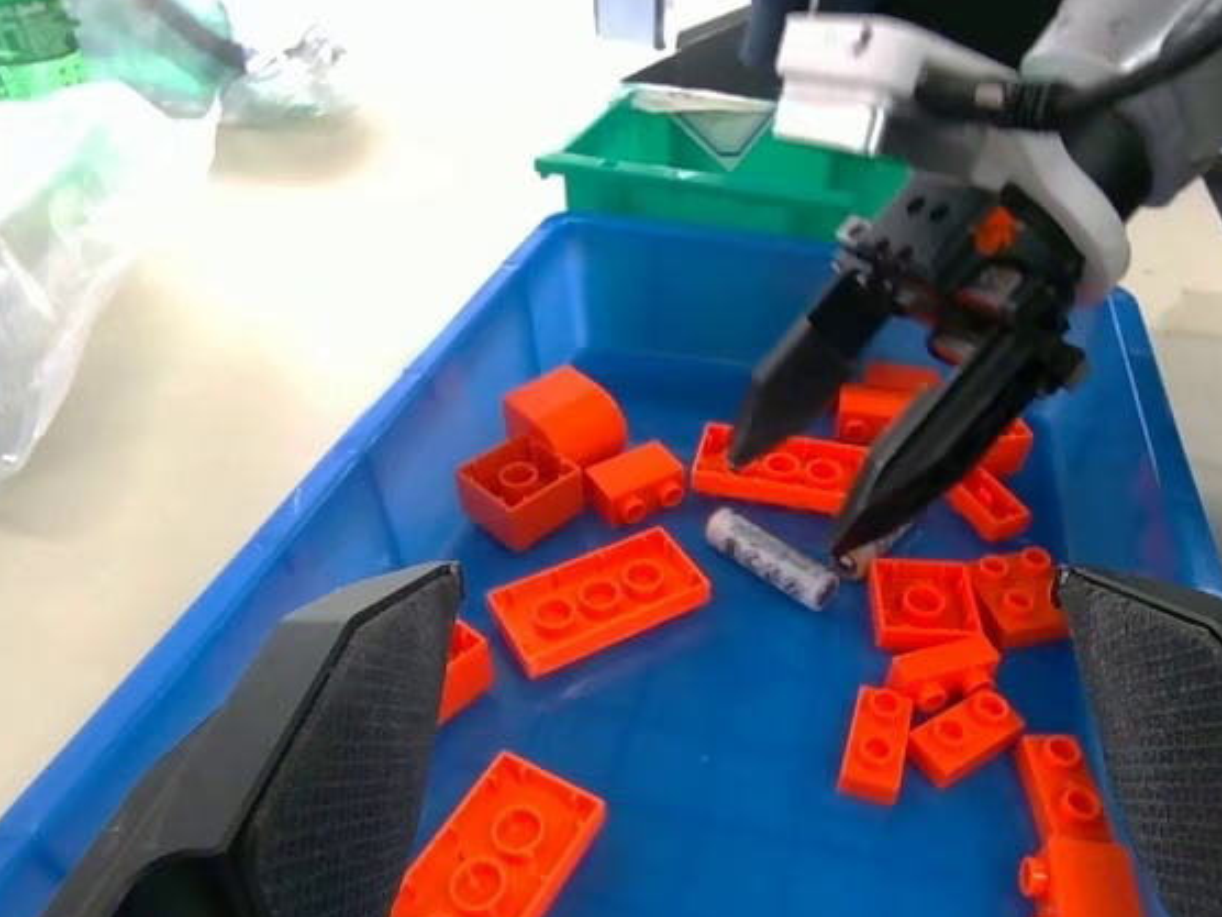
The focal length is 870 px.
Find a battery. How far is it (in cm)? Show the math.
Pixel: (741, 539)
Edge pixels: (709, 521), (832, 597)
Apparent size = √((832 − 709)² + (597 − 521)²) = 145 px
Real size ≈ 4.7 cm
Depth = focal length × real size ÷ apparent size = 870 × 4.7 ÷ 145 = 28.2 cm
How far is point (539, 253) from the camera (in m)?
0.331
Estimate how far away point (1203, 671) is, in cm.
7.5
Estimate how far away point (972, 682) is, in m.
0.238
